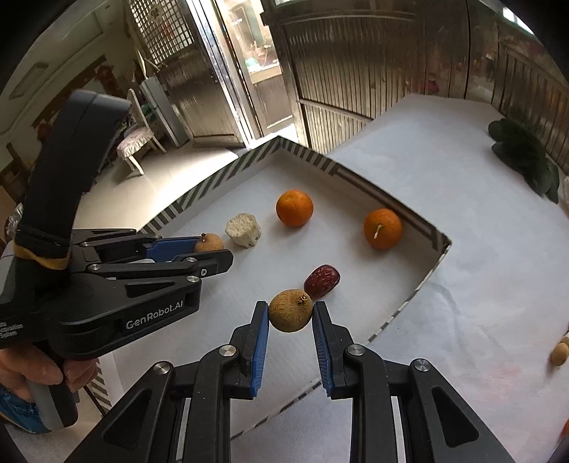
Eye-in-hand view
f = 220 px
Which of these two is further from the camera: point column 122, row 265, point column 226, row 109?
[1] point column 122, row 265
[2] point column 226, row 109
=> [2] point column 226, row 109
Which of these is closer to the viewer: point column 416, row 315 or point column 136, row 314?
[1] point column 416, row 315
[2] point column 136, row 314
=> [2] point column 136, row 314
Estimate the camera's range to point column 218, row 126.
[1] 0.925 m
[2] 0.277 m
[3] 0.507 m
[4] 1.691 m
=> [4] 1.691 m
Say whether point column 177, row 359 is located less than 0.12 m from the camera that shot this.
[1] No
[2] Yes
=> [1] No
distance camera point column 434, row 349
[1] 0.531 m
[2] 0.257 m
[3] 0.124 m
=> [3] 0.124 m
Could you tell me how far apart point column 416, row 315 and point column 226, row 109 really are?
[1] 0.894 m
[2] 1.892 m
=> [2] 1.892 m
